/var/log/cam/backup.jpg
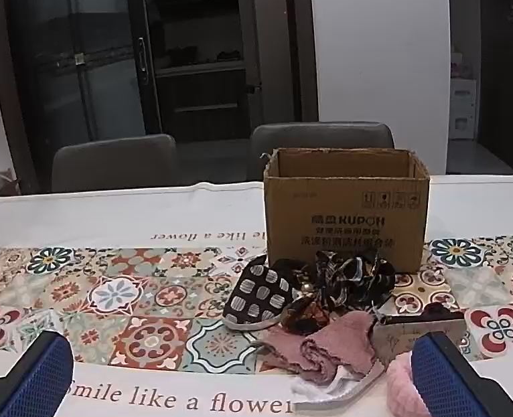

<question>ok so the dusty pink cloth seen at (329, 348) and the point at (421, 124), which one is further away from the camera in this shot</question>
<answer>I'd go with the point at (421, 124).</answer>
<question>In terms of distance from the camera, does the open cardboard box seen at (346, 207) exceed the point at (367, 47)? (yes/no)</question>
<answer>No.</answer>
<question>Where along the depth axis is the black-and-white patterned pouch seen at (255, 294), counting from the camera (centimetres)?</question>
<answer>Roughly 51 centimeters.</answer>
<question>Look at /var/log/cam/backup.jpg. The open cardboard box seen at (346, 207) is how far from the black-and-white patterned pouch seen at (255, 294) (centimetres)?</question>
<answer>They're about 17 centimeters apart.</answer>
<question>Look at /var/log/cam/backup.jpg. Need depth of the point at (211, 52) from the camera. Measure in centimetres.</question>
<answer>Its depth is about 377 centimeters.</answer>
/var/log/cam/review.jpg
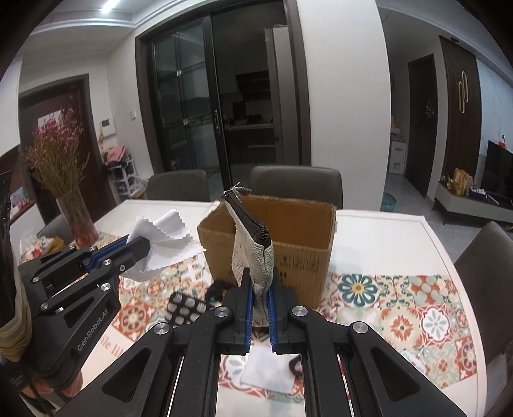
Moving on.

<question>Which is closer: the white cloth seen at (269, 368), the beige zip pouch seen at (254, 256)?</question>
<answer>It looks like the beige zip pouch is nearer.</answer>
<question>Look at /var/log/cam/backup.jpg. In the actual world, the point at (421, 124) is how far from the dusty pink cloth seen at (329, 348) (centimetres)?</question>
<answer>Around 151 centimeters, point to point.</answer>
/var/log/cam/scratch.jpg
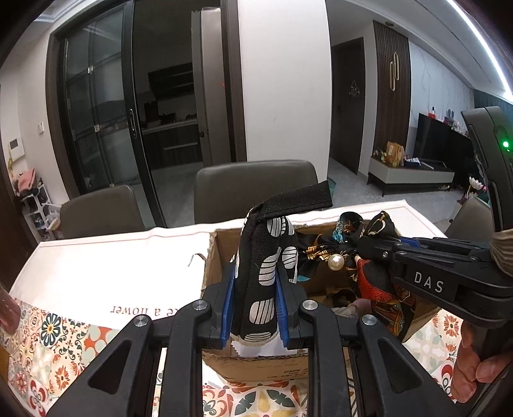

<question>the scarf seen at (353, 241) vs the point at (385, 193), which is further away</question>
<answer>That's the point at (385, 193).</answer>
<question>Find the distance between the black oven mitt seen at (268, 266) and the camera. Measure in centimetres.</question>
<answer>Approximately 10 centimeters.</answer>
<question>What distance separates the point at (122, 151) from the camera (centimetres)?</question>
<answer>Its depth is about 118 centimeters.</answer>
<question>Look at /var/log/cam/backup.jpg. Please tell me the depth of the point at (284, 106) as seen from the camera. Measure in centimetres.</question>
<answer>The camera is 188 centimeters from the point at (284, 106).</answer>
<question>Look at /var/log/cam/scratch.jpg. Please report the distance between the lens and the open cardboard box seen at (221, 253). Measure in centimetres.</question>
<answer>Depth: 24 centimeters.</answer>
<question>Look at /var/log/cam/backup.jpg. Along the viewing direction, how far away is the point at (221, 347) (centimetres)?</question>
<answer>It's 49 centimeters away.</answer>
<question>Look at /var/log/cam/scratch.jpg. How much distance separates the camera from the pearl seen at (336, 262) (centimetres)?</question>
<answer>Looks like 17 centimeters.</answer>
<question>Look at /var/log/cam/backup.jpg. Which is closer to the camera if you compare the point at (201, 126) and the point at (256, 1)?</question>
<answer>I'd say the point at (256, 1).</answer>
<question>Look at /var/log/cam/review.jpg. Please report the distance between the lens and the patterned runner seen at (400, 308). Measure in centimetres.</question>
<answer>The patterned runner seen at (400, 308) sits about 30 centimeters away.</answer>
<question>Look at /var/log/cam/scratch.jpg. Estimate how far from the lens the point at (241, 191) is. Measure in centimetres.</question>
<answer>Roughly 56 centimeters.</answer>
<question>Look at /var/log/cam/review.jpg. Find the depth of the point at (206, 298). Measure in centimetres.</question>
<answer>Around 38 centimeters.</answer>
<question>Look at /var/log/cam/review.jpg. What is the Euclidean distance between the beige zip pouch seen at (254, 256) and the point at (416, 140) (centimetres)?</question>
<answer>Close to 356 centimeters.</answer>
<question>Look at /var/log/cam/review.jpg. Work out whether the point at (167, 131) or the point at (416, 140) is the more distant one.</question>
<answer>It's the point at (416, 140).</answer>
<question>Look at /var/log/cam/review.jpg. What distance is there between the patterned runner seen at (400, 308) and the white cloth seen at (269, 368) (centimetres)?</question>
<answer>Best guess: 28 centimeters.</answer>
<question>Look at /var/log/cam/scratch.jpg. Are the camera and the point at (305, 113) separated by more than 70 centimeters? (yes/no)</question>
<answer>Yes.</answer>
